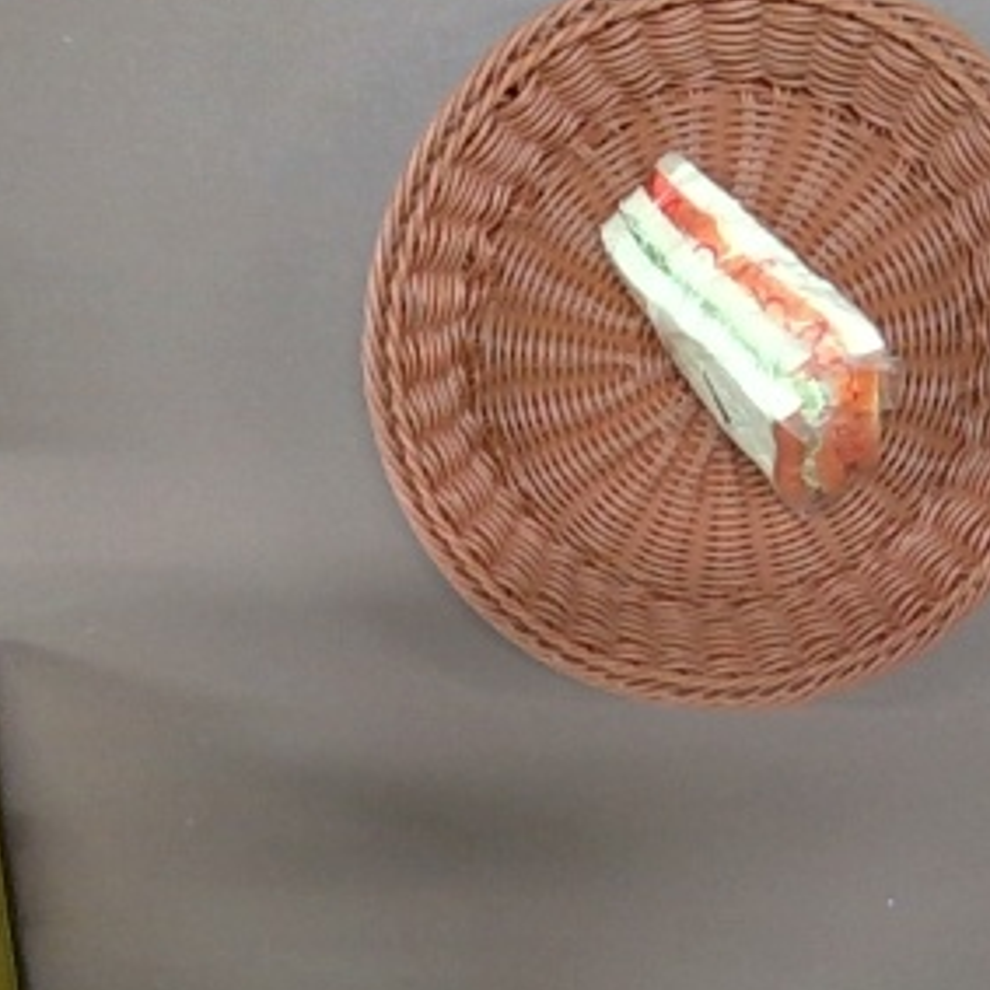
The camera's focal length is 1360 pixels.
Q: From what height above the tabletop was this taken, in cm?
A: The camera is at 62.0 cm.
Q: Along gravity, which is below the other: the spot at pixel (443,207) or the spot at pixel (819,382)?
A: The spot at pixel (443,207) is lower.
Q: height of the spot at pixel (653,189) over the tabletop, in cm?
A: Its height is 2.9 cm.
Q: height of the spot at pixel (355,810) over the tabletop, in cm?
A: Its height is 0.0 cm.
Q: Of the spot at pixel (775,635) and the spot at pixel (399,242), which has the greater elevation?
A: It's the spot at pixel (399,242).
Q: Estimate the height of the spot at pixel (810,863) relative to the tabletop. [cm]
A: It's 0.0 cm up.
